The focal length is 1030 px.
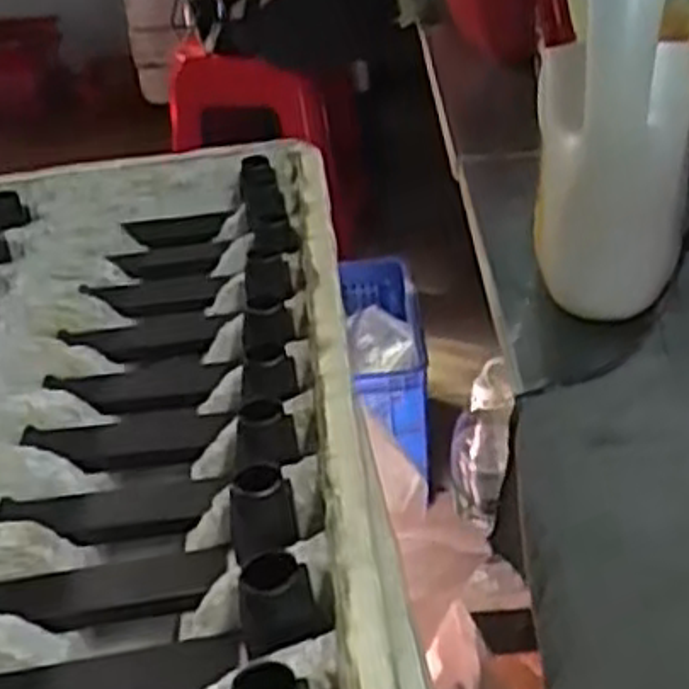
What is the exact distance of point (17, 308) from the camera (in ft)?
1.83

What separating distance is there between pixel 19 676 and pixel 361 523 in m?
0.13

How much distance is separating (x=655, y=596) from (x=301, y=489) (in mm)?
149

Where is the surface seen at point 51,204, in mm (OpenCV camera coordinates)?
(-186, -89, 666)

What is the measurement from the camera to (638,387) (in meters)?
0.53

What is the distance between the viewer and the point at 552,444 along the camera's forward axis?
1.651 feet

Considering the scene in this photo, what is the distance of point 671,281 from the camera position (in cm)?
59.7

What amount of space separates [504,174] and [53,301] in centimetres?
34.0

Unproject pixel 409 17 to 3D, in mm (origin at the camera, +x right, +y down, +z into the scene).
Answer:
(69, -350, 1097)

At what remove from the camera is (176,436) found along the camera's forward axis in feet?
1.56

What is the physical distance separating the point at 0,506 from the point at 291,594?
0.16 m

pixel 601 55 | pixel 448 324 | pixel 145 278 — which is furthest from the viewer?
pixel 448 324

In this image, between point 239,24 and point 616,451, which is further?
point 239,24

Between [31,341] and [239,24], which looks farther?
[239,24]

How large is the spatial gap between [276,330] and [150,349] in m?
0.09

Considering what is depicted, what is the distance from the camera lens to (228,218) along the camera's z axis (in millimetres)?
647

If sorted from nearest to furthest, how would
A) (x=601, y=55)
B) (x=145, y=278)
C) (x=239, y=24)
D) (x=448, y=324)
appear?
(x=601, y=55) < (x=145, y=278) < (x=239, y=24) < (x=448, y=324)

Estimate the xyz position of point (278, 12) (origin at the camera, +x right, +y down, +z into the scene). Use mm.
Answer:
(-112, -559, 1735)

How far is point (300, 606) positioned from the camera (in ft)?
1.12

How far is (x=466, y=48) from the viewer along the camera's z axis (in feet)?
3.48

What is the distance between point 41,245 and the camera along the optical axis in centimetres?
62.8

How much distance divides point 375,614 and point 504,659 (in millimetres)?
999

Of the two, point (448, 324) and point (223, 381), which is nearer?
point (223, 381)
